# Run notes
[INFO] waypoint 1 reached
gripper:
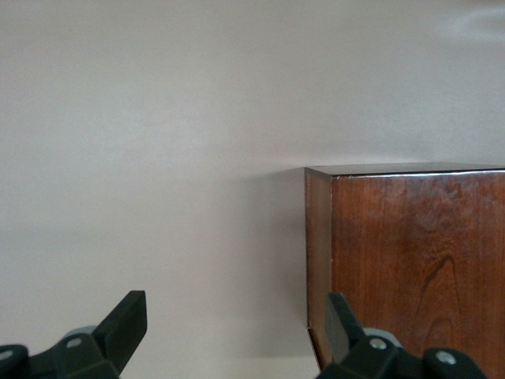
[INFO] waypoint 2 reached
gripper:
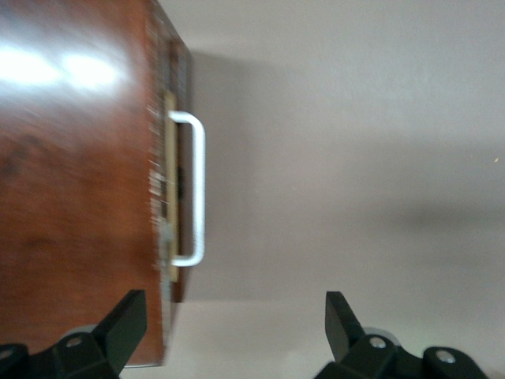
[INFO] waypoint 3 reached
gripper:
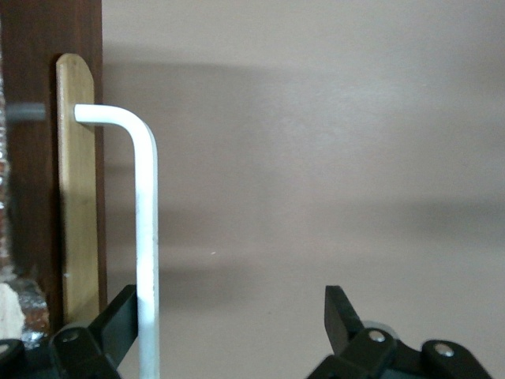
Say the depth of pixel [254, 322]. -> 0.297 metres
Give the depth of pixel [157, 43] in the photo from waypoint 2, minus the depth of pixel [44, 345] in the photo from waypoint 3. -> 0.143 metres
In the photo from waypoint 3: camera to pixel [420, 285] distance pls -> 0.304 metres
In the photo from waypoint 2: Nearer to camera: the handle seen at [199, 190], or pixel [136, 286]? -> pixel [136, 286]
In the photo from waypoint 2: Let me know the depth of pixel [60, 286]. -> 0.277 metres
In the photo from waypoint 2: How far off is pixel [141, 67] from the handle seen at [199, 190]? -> 0.134 metres
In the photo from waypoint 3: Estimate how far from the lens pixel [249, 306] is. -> 0.296 metres
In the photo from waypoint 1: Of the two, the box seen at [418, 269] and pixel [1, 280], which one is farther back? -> pixel [1, 280]
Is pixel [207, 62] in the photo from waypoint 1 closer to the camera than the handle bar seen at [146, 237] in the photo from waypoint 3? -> no
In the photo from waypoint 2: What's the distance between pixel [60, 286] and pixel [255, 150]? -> 0.311 metres
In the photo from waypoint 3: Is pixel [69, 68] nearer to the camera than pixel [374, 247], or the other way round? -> pixel [69, 68]
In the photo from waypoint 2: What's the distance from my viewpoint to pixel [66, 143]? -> 0.250 metres
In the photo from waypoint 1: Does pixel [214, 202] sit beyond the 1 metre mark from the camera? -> no
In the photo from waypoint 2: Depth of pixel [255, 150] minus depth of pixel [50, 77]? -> 0.242 metres
